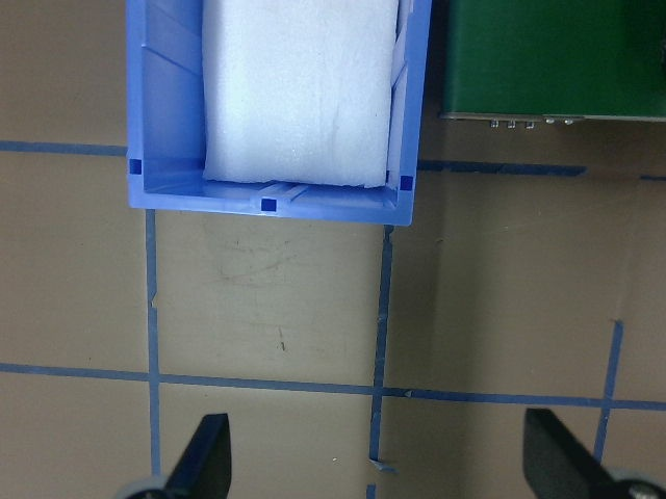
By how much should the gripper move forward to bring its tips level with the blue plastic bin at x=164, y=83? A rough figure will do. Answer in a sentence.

Moving straight along its axis, the tool tip reaches the level of the blue plastic bin at x=164, y=83 after 9 in.

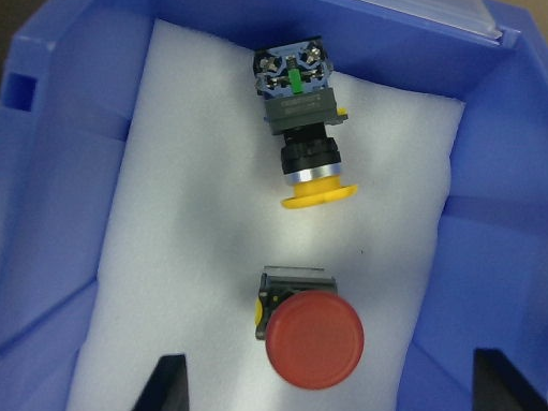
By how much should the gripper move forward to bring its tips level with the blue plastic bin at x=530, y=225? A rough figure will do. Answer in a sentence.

Moving straight along its axis, the tool tip reaches the level of the blue plastic bin at x=530, y=225 after 2 in.

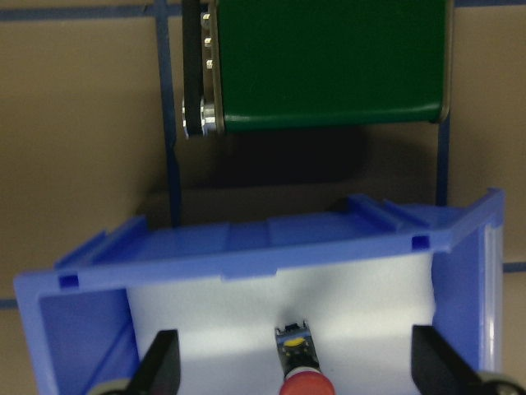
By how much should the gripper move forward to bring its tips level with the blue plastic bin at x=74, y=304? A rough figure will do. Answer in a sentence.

Moving straight along its axis, the tool tip reaches the level of the blue plastic bin at x=74, y=304 after 3 in.

